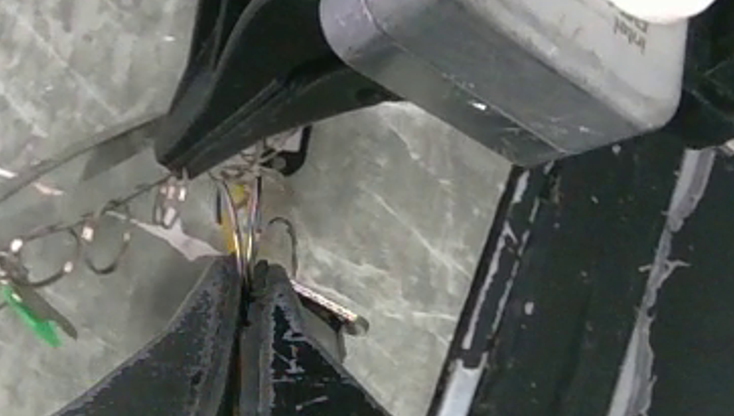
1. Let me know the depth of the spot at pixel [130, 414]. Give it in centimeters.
8.1 centimeters
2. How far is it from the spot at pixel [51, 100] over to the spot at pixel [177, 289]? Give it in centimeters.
10.6 centimeters
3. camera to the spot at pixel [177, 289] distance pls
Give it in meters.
0.362 meters
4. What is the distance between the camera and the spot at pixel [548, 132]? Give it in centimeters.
11.8 centimeters
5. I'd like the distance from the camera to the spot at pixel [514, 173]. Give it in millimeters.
377 millimeters
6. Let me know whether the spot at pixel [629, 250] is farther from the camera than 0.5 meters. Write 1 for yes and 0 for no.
0
